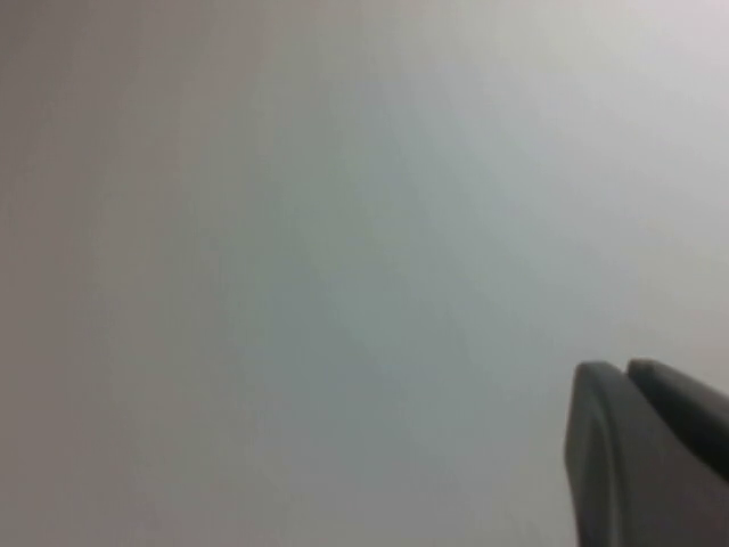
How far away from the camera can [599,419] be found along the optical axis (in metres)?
0.100

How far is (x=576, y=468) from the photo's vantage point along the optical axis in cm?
11.3

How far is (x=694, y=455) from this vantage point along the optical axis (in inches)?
3.35

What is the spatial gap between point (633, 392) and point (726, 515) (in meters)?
0.030

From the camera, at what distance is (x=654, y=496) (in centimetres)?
7.5

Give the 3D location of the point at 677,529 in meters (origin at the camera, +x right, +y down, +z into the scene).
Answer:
(0.032, 0.024, 0.068)

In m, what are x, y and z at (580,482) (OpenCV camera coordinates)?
(0.035, 0.032, 0.109)

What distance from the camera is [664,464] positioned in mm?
81

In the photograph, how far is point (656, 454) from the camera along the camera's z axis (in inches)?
3.30

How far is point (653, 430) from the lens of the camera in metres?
0.090

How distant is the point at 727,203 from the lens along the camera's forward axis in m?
0.348

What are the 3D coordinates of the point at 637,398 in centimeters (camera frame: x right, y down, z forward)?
(4.0, 1.7, 9.8)

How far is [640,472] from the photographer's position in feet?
0.263
